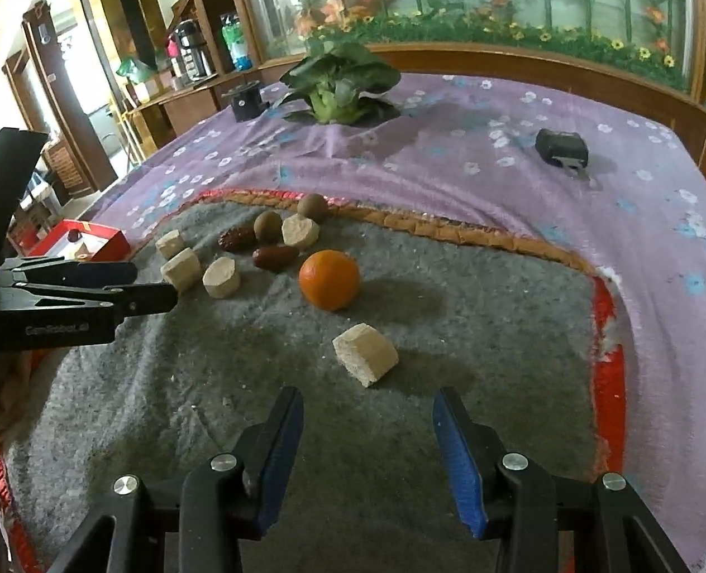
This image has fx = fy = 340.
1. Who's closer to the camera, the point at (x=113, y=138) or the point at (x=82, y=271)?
The point at (x=82, y=271).
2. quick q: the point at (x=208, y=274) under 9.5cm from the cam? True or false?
False.
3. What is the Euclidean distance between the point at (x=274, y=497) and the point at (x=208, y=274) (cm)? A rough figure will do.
19cm.
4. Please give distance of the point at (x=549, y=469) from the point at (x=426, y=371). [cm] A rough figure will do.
8cm.
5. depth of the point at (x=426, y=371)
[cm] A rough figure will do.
16cm.
